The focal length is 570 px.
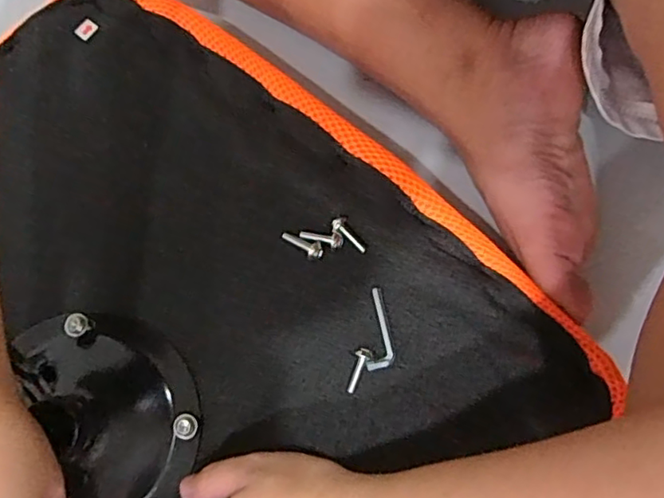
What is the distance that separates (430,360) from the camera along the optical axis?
1.042ft

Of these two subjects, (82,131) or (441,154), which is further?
(441,154)

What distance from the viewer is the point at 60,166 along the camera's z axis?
352 millimetres

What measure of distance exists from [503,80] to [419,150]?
0.08m

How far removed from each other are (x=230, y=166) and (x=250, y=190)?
0.02 metres

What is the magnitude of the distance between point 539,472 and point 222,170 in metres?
0.25

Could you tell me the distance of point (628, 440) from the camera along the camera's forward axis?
0.525ft

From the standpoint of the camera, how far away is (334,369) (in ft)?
1.04

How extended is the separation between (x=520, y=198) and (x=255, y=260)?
6.43 inches

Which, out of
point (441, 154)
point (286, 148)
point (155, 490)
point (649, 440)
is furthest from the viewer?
point (441, 154)

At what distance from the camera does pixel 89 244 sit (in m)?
0.34

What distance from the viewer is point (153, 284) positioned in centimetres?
33.8

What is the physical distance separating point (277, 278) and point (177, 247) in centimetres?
6.5

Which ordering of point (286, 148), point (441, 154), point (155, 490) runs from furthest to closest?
point (441, 154)
point (286, 148)
point (155, 490)

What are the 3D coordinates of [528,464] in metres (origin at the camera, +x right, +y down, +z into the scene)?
(0.063, 0.069, 0.182)

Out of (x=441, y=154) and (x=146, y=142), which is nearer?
(x=146, y=142)

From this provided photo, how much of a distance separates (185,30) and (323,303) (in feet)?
0.65

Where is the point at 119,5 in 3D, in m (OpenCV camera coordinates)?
(-0.139, -0.158, 0.380)

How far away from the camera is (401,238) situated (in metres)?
0.33

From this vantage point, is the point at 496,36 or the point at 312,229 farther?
the point at 496,36

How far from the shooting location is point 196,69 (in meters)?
0.37

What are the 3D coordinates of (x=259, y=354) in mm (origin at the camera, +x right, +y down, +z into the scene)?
(-41, 60, 323)

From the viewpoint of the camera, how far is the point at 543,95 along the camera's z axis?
357mm
